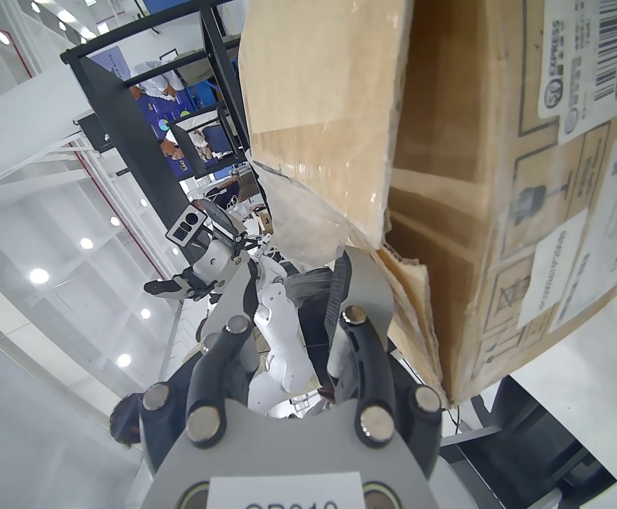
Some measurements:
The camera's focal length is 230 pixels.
**Question:** Give me the depth of point 63,260.
1. 6.5 ft
2. 11.0 ft
3. 2.3 ft
4. 3.9 ft
**Answer:** 2

**Question:** Give me the depth of point 408,416.
1. 0.2 ft
2. 0.4 ft
**Answer:** 1

**Question:** Give me the depth of point 365,367.
1. 0.2 ft
2. 0.1 ft
**Answer:** 1

**Question:** Give me the depth of point 88,351.
1. 2.2 ft
2. 22.8 ft
3. 4.8 ft
4. 10.5 ft
**Answer:** 4

**Question:** Give me the depth of point 140,364.
1. 8.2 ft
2. 5.3 ft
3. 12.8 ft
4. 3.4 ft
**Answer:** 3

